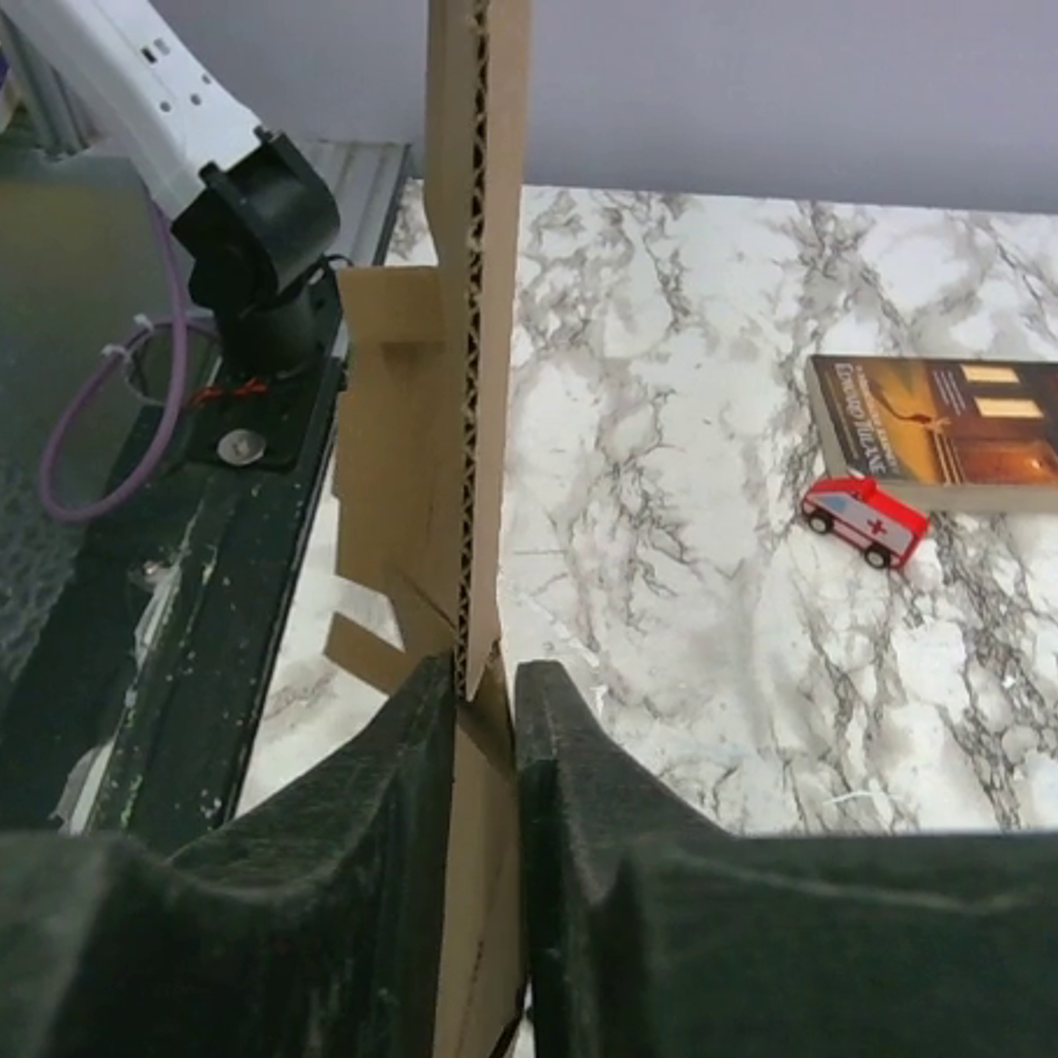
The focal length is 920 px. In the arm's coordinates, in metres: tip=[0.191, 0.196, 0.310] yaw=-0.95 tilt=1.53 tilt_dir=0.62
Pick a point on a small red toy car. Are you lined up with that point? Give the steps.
Small red toy car: at (875, 523)
Where the gripper would land if lowered straight down: (488, 1037)
Offset right in the image ≈ 0.218 m
Offset up in the image ≈ 0.257 m
Image right, in the arm's axes = (cos(yaw), sin(yaw)) = (cos(-0.95), sin(-0.95)) = (0.582, -0.813)
Image up, in the arm's axes = (-sin(yaw), cos(yaw)) = (0.813, 0.582)
Move = offset right * image right + offset up * image up = 0.218 * (0.582, -0.813) + 0.257 * (0.813, 0.582) = (0.336, -0.028) m
New position = tip + move = (0.191, 0.196) + (0.336, -0.028) = (0.527, 0.168) m
Distance to move = sqrt(0.336^2 + (-0.028)^2) = 0.337 m
Lined up (within 0.02 m)? 0.337 >= 0.02, so no
